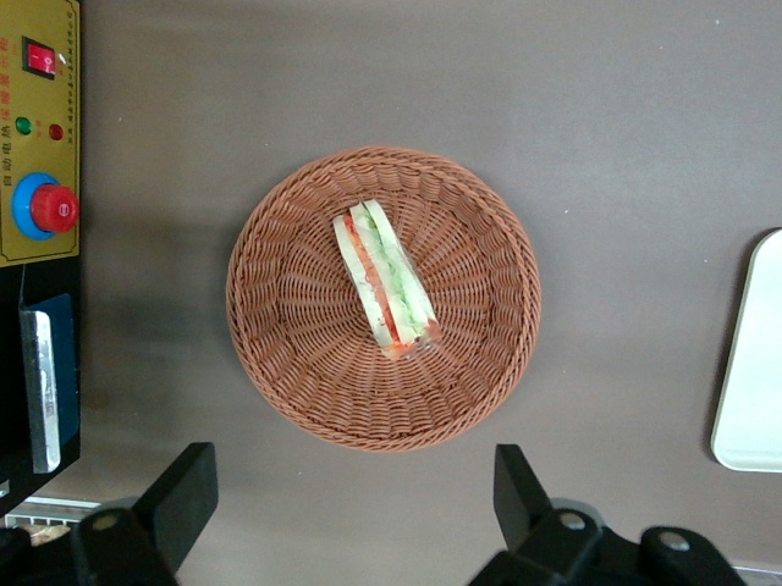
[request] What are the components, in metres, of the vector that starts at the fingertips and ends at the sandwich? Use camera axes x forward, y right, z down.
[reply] 0.244, 0.004, -0.068
